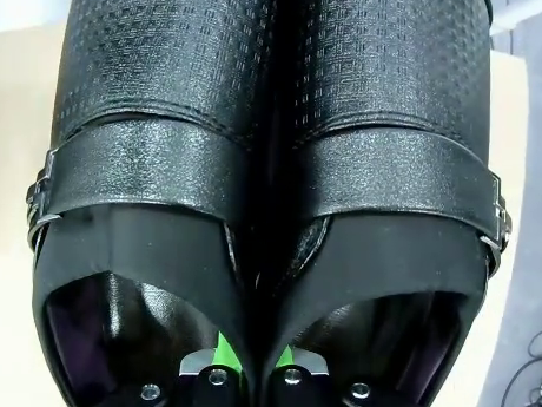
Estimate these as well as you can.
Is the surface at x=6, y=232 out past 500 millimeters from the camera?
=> No
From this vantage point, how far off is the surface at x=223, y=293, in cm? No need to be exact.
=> That's 11 centimeters.
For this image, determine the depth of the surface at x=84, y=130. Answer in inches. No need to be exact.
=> Depth: 4 inches.
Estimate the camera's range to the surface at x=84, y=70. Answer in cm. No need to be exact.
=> Roughly 12 centimeters from the viewpoint.
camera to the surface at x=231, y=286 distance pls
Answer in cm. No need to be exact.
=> Maybe 11 centimeters.
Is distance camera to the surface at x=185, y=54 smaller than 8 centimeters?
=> No
